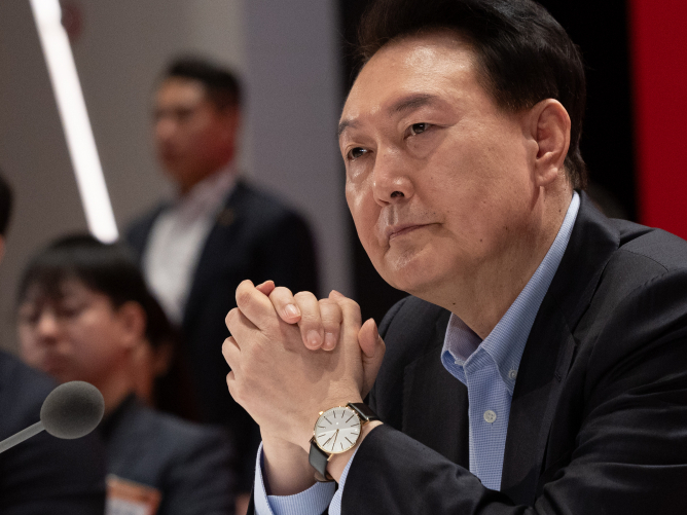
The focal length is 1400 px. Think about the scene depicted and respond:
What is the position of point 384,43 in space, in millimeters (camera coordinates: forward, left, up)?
(1625, -48, 250)

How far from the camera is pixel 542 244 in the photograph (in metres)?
1.60

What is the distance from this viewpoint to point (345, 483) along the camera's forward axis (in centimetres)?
145

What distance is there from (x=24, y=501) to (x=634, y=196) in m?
2.65

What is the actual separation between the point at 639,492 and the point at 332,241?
11.9ft

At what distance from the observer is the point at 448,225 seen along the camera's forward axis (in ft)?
5.03

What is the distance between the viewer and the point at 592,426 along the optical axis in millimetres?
1404

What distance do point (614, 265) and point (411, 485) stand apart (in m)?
0.34

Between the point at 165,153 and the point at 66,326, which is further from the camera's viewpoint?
the point at 165,153

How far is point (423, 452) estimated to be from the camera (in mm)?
1428

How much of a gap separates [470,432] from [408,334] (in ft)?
0.67

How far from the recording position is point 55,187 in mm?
5418

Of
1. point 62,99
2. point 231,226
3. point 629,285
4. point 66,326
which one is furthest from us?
point 62,99

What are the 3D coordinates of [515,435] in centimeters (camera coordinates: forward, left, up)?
(150, -18, -19)

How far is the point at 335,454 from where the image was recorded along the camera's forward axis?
57.8 inches

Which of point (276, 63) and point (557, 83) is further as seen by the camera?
point (276, 63)

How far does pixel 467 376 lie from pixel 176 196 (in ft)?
9.64

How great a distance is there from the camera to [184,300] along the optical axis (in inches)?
166

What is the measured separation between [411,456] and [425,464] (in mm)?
16

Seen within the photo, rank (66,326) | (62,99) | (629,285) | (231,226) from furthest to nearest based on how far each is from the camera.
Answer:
(62,99), (231,226), (66,326), (629,285)

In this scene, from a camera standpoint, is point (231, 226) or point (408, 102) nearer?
point (408, 102)

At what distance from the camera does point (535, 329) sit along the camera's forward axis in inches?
60.3

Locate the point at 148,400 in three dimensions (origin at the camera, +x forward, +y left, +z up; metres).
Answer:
(3.40, 0.47, -0.35)
